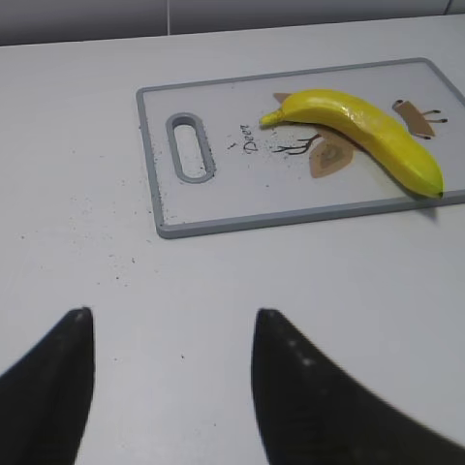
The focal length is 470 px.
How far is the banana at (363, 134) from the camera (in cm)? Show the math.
Physical span ~ 16.4 cm
Edges: (284, 101), (439, 167)
Span in pixels = sqrt((439 - 284)**2 + (167 - 101)**2) = 168 px
Depth = focal length * physical span / span in pixels = 470 * 16.4 / 168 = 45.9 cm
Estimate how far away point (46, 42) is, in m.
0.689
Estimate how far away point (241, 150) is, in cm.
49.5
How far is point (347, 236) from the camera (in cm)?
42.6
